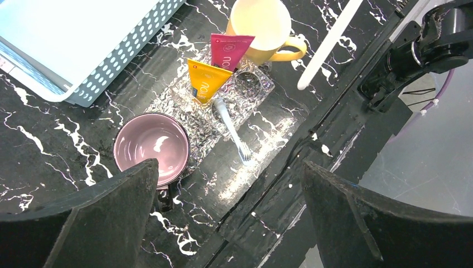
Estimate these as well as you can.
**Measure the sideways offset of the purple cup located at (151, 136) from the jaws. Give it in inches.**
Probably 4 inches to the left.

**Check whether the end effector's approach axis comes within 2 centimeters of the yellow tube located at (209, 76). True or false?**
False.

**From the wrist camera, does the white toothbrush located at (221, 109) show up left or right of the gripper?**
My answer: left.

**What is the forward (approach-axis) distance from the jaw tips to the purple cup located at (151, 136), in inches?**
Close to 5 inches.

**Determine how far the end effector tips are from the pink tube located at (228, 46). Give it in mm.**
About 164 millimeters.

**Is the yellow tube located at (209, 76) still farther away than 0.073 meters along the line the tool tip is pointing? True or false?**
True.

